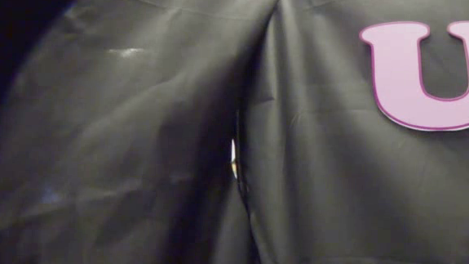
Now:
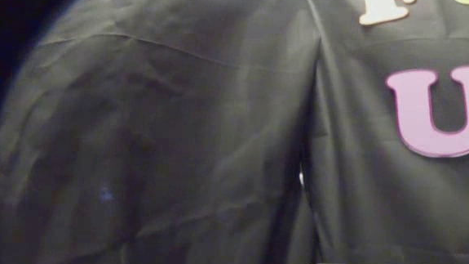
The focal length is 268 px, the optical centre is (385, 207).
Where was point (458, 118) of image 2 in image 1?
[458, 81]
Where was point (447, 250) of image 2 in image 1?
[443, 263]
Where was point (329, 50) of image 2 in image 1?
[290, 5]
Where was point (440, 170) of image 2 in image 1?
[432, 150]
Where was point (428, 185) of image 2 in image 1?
[415, 170]
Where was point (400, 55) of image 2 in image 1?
[382, 8]
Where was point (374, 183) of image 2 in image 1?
[337, 168]
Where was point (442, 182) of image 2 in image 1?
[435, 167]
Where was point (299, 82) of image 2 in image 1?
[243, 30]
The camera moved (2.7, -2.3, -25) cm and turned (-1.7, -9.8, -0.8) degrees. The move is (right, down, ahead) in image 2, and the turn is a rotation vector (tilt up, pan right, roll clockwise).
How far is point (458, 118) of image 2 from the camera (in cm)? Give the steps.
In image 1: (458, 81)
Lens distortion: too large to triangulate
Depth ≈ 68.0 cm
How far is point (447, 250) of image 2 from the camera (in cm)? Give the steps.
In image 1: (443, 263)
Lens distortion: too large to triangulate
Depth ≈ 74.3 cm
